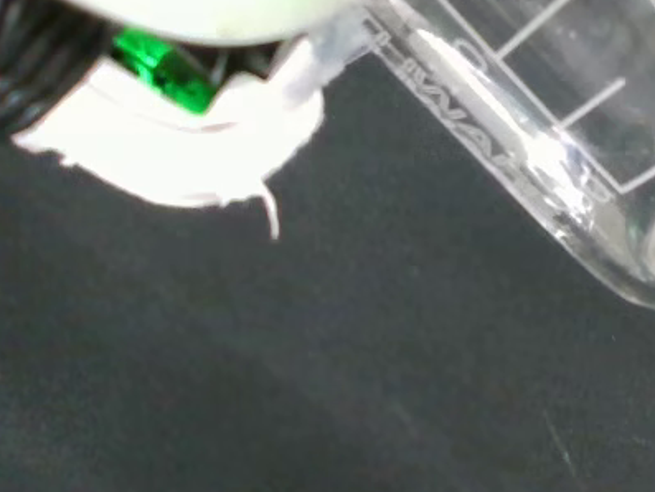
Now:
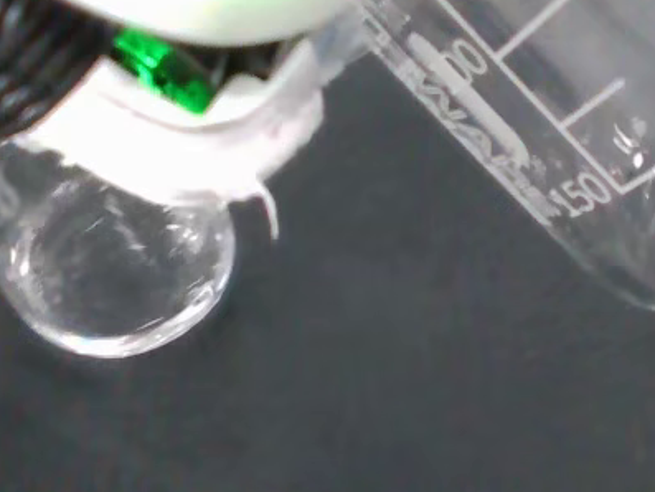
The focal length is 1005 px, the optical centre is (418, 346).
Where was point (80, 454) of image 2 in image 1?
[101, 269]
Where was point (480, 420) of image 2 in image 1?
[556, 306]
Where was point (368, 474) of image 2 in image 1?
[435, 348]
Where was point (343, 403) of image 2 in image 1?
[413, 261]
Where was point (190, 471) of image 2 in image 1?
[236, 312]
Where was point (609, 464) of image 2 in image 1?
out of view
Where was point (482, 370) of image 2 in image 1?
[563, 250]
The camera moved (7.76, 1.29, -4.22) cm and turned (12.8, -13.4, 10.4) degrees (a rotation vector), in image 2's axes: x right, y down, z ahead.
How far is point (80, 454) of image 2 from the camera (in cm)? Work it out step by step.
In image 1: (101, 269)
Lens distortion: small
Without the rotation = (101, 269) rotated by (-12.8, 13.4, -10.4) degrees = (355, 529)
Shift in x = 355 - 80 = 275 px
Pixels from centre = 355 - 418 = -63 px
Depth = (focal length * move right - pixels from centre * move ahead) / shift = (1005 * 7.76 - (-63) * (-4.22)) / 275 = (7798.8 - 265.86) / 275 = 7532.94 / 275 = 27.4 cm
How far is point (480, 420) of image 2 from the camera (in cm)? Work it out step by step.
In image 1: (556, 306)
Lens distortion: small
Without the rotation = (556, 306) rotated by (-12.8, 13.4, -10.4) degrees = (822, 488)
Shift in x = 822 - 480 = 342 px
Pixels from centre = 822 - 418 = 404 px
Depth = (focal length * move right - pixels from centre * move ahead) / shift = (1005 * 7.76 - 404 * (-4.22)) / 342 = (7798.8 - (-1704.88)) / 342 = 9503.68 / 342 = 27.8 cm
